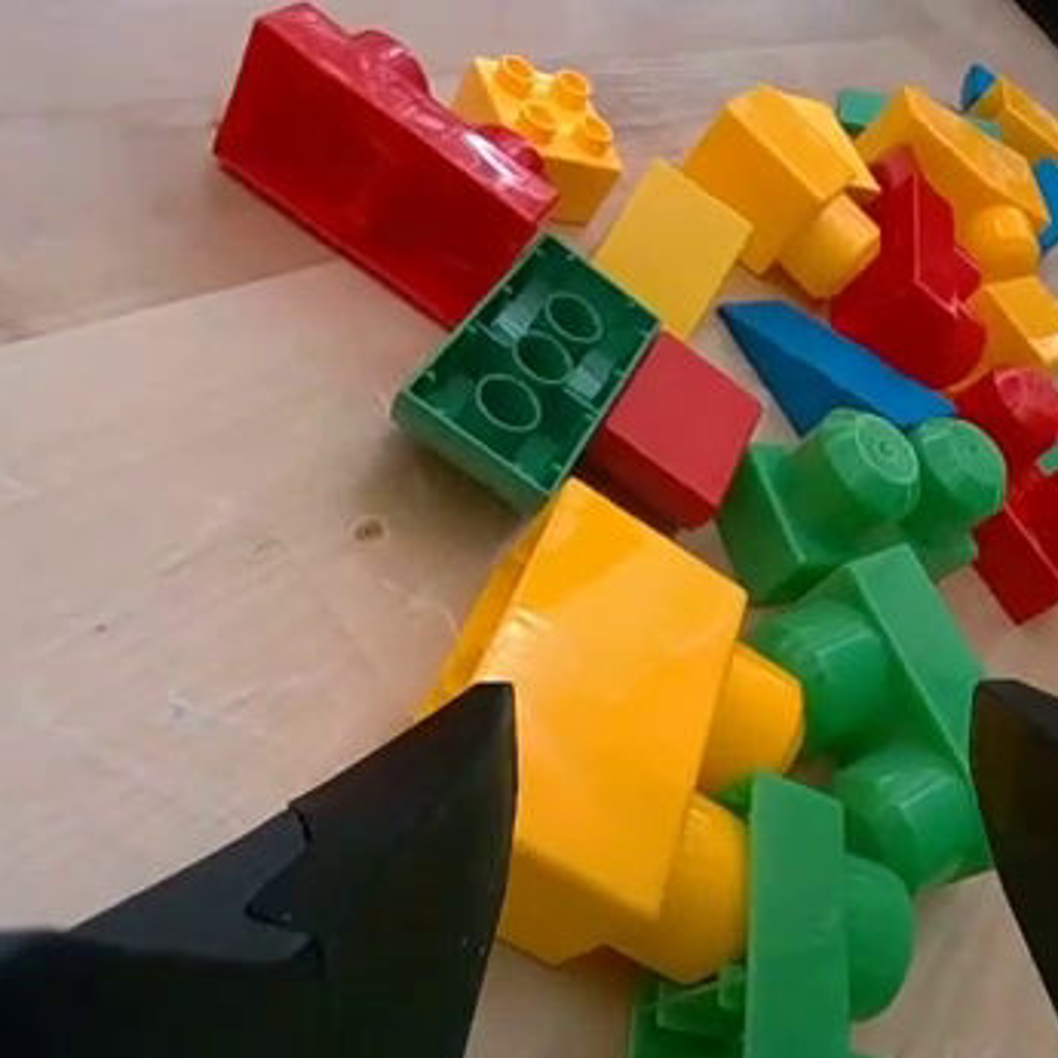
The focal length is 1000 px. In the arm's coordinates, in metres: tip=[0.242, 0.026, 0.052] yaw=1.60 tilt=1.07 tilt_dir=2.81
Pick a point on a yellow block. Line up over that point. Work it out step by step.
Yellow block: at (608, 722)
Spot straight below the gripper: (570, 837)
Error right in the picture ≈ 0.006 m
Error up in the picture ≈ 0.018 m
Picture right, in the arm's axes = (cos(yaw), sin(yaw)) = (cos(1.60), sin(1.60)) = (-0.029, 1.000)
Picture up, in the arm's axes = (-sin(yaw), cos(yaw)) = (-1.000, -0.029)
Move = error right * picture right + error up * picture up = 0.006 * (-0.029, 1.000) + 0.018 * (-1.000, -0.029) = (-0.018, 0.005) m
Goal = tip + move = (0.242, 0.026) + (-0.018, 0.005) = (0.224, 0.031) m
Distance to move = sqrt((-0.018)^2 + 0.005^2) = 0.019 m
Lined up before moving (within 0.02 m)? 0.019 < 0.02, so yes
